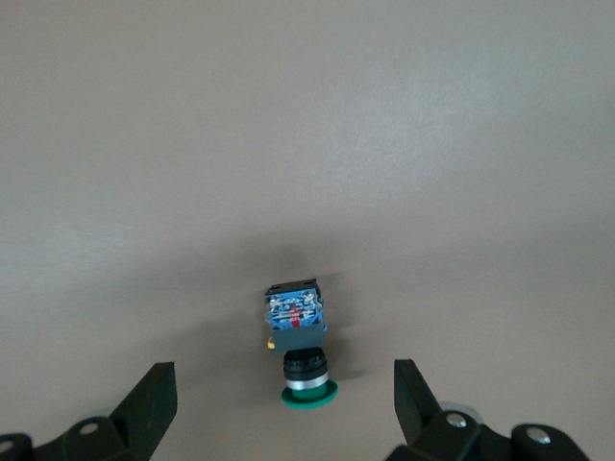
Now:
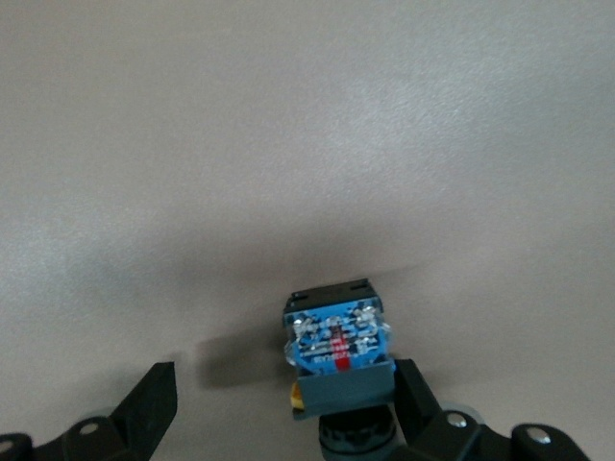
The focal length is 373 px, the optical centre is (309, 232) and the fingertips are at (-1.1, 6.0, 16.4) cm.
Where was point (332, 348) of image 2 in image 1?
[290, 315]
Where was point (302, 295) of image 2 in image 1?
[277, 286]
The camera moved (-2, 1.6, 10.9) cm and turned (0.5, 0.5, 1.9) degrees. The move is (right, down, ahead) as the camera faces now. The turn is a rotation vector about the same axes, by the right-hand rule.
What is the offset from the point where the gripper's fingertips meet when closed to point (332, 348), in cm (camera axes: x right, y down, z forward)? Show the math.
Same point in image 1: (290, 315)
Lens distortion: small
Without the rotation = (290, 315) rotated by (-0.5, -0.5, -1.9) degrees = (290, 319)
Shift in x = 290 - 332 = -42 px
Pixels from centre = 290 - 309 = -19 px
Depth = (focal length * move right - pixels from centre * move ahead) / shift = (373 * (-2) - (-19) * 10.9) / (-42) = (-746 - (-207.1)) / (-42) = -538.9 / (-42) = 12.8 cm
Right of the camera = (x - centre x) * depth / focal length = (332 - 309) * 12.8 / 373 = 0.8 cm
Down from the camera = (y - centre y) * depth / focal length = (348 - 232) * 12.8 / 373 = 4.0 cm
Offset = (right, down, depth) - fingertips = (0.8, 4.0, 12.8) - (-1.1, 6.0, 16.4) = (1.9, -2.0, -3.6) cm
Would the fingertips close on that exact spot? no
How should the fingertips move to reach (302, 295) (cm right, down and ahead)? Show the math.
Same point in image 1: (277, 286)
Lens distortion: small
Without the rotation = (277, 286) rotated by (-0.5, -0.5, -1.9) degrees = (276, 290)
Shift in x = 276 - 302 = -26 px
Pixels from centre = 276 - 309 = -33 px
Depth = (focal length * move right - pixels from centre * move ahead) / shift = (373 * (-2) - (-33) * 10.9) / (-26) = (-746 - (-359.7)) / (-26) = -386.3 / (-26) = 14.9 cm
Right of the camera = (x - centre x) * depth / focal length = (302 - 309) * 14.9 / 373 = -0.3 cm
Down from the camera = (y - centre y) * depth / focal length = (295 - 232) * 14.9 / 373 = 2.5 cm
Offset = (right, down, depth) - fingertips = (-0.3, 2.5, 14.9) - (-1.1, 6.0, 16.4) = (0.8, -3.5, -1.5) cm
Would the fingertips close on that exact spot? no
